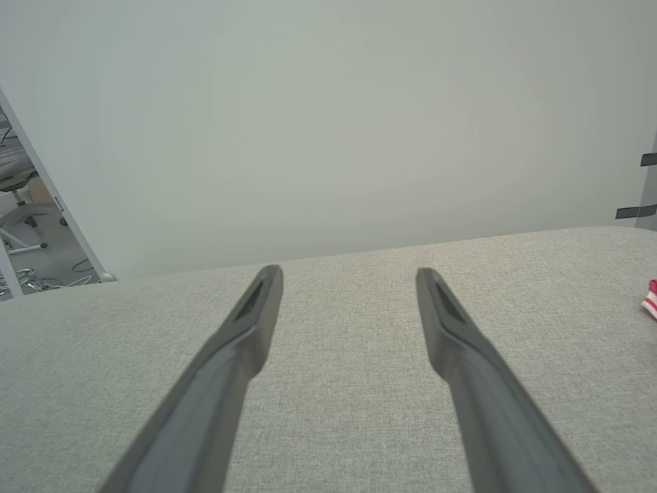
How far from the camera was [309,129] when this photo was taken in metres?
0.60

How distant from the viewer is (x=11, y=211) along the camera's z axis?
237.8 cm

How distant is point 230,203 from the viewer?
70.7 cm

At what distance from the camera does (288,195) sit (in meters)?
0.67

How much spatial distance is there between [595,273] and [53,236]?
2.94m

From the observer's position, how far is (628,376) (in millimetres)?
222

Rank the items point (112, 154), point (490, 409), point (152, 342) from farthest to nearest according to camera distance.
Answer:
point (112, 154)
point (152, 342)
point (490, 409)

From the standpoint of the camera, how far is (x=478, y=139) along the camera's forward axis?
1.834 ft

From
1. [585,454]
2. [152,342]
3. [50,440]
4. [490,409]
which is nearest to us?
[490,409]

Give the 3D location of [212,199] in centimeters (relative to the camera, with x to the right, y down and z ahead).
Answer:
(-24.5, -9.8, 71.0)

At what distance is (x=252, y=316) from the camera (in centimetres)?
9.0

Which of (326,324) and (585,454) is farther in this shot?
(326,324)

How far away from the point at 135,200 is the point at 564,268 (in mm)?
800

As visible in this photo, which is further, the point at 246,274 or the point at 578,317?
the point at 246,274

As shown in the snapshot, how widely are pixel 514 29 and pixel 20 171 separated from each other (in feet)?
9.58

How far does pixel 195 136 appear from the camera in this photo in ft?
2.13

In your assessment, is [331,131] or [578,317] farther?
[331,131]

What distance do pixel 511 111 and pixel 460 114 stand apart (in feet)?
0.26

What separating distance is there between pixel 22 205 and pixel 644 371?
3.28 metres

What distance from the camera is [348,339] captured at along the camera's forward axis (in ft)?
0.99

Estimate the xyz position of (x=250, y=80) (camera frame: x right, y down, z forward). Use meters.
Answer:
(-0.136, -0.287, 0.578)

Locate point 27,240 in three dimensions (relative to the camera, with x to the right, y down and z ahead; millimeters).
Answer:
(-2101, -40, 2312)

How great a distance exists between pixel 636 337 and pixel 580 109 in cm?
41.9
